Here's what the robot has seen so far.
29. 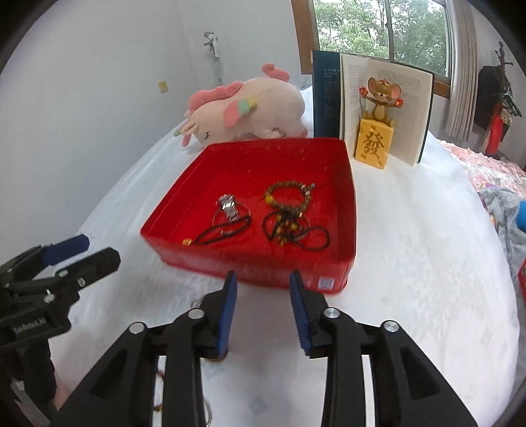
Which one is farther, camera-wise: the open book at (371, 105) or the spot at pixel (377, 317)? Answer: The open book at (371, 105)
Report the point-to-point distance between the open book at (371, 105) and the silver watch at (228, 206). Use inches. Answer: 12.6 inches
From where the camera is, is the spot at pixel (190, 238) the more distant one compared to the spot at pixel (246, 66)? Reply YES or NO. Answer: NO
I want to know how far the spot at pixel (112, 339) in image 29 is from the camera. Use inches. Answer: 7.5 inches
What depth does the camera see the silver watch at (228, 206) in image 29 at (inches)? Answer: 11.8 inches
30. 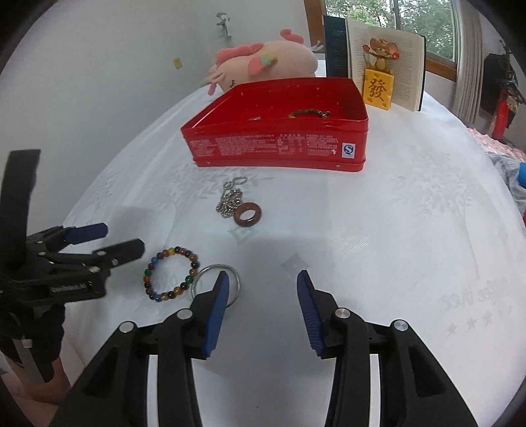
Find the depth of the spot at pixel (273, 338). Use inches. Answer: 5.2 inches
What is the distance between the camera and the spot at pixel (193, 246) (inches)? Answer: 7.9 inches
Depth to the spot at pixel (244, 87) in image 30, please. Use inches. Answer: 14.5 inches
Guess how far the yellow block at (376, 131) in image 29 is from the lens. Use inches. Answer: 11.7 inches
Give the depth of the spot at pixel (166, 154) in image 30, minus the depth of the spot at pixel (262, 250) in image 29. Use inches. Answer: 4.1 inches
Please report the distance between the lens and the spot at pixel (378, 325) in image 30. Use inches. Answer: 2.8 inches
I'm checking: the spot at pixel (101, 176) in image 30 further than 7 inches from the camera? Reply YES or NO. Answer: YES
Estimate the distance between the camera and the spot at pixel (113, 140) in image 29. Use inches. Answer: 36.3 inches
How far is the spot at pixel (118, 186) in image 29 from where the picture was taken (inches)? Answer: 19.4 inches
